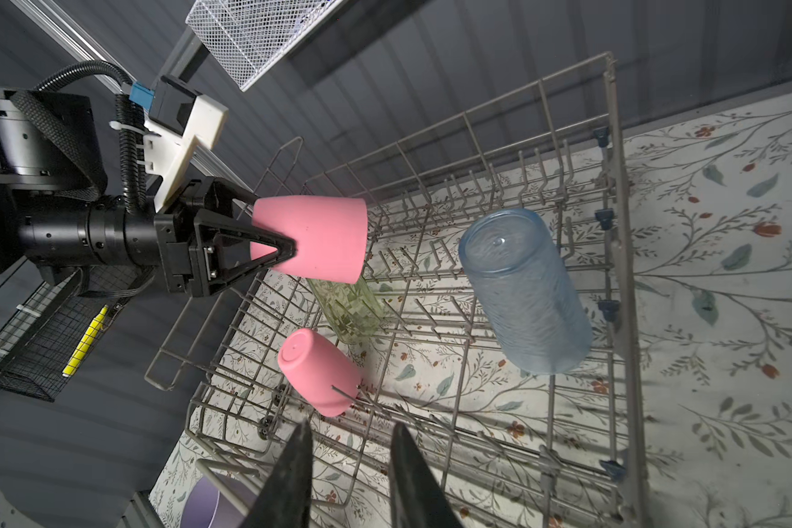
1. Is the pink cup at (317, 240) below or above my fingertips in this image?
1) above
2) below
1
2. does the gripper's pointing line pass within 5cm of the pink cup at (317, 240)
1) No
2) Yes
2
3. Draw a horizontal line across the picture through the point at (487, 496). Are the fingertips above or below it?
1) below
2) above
2
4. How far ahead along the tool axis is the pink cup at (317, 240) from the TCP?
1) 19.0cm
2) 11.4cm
1
